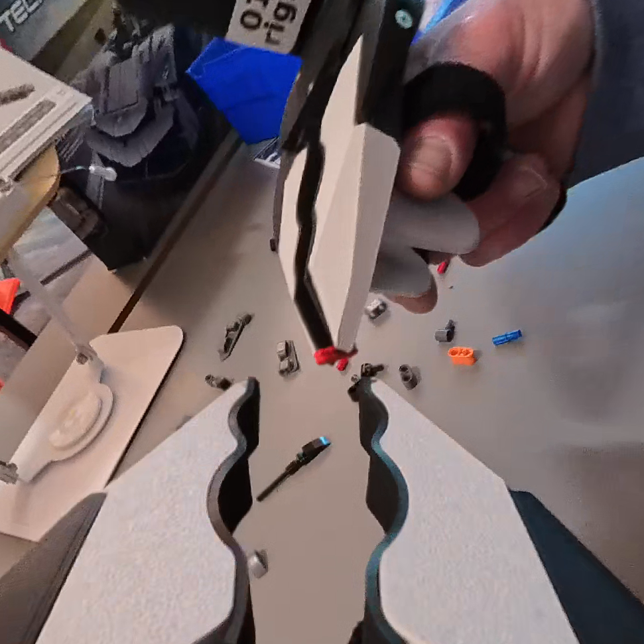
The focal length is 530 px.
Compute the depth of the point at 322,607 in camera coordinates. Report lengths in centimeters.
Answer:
Looks like 25.5 cm.
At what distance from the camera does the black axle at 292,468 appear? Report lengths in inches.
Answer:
Roughly 12.8 in from the viewpoint.
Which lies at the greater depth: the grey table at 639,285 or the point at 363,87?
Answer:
The grey table at 639,285 sits farther back.
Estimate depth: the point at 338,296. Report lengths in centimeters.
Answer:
The camera is 16.1 cm from the point at 338,296.
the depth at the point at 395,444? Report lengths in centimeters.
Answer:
Its depth is about 10.3 cm.
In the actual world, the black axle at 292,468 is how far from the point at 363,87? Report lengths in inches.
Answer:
~8.7 in
